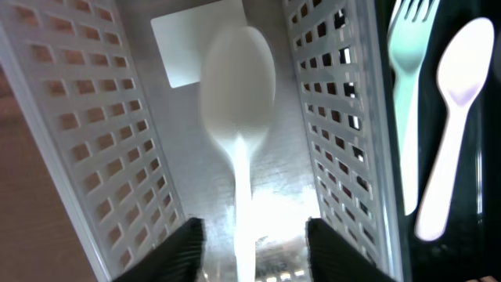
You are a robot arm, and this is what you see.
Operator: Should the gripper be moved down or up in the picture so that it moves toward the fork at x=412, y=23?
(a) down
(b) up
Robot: (b)
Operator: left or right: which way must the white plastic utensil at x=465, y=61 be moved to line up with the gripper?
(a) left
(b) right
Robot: (a)
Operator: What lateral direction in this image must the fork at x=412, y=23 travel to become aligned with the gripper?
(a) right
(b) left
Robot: (b)
